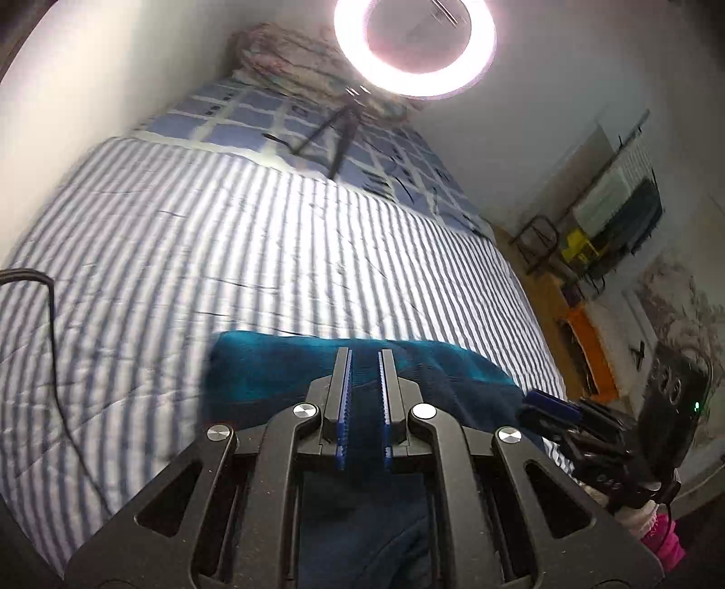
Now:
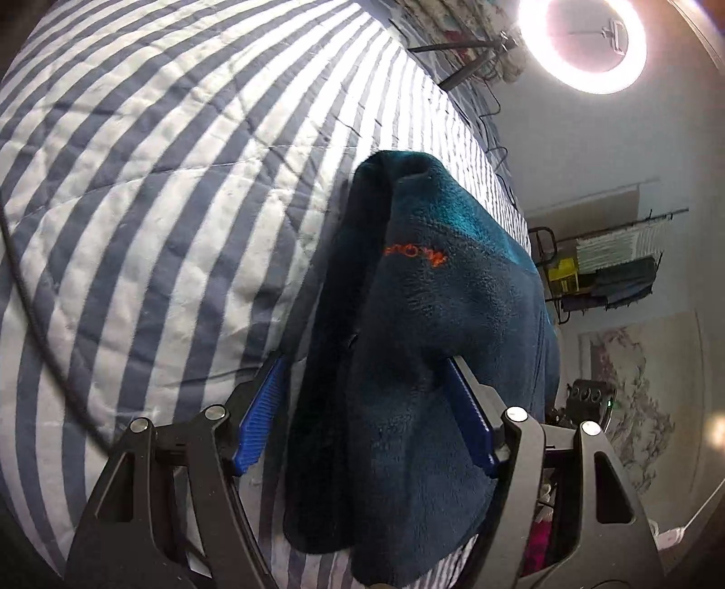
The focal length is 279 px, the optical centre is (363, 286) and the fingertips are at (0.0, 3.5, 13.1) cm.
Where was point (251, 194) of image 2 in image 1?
[149, 404]
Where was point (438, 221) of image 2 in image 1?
[226, 402]
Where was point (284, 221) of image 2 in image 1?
[173, 413]
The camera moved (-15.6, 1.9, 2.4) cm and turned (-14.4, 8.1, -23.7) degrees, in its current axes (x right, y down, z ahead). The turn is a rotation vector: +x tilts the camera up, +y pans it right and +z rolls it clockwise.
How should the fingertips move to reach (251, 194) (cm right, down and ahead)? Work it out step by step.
Match in image 1: (149, 404)
Lens distortion: too large to triangulate
Depth by eye ~ 11.8 cm
Right of the camera ~ -5.2 cm
Down from the camera ~ -4.3 cm
Offset = (right, down, depth) - fingertips = (-5.2, -4.3, 11.8) - (0.0, 3.5, 13.1) = (-5.2, -7.8, -1.3) cm
Would the fingertips close on that exact spot? no
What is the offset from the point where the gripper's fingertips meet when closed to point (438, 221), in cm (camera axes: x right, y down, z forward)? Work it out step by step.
Match in image 1: (226, 402)
Lens distortion: too large to triangulate
Depth by eye ~ 12.8 cm
Right of the camera ~ 3.6 cm
Down from the camera ~ -3.1 cm
Offset = (right, down, depth) - fingertips = (3.6, -3.1, 12.8) - (0.0, 3.5, 13.1) = (3.6, -6.6, -0.3) cm
Would the fingertips close on that exact spot? no
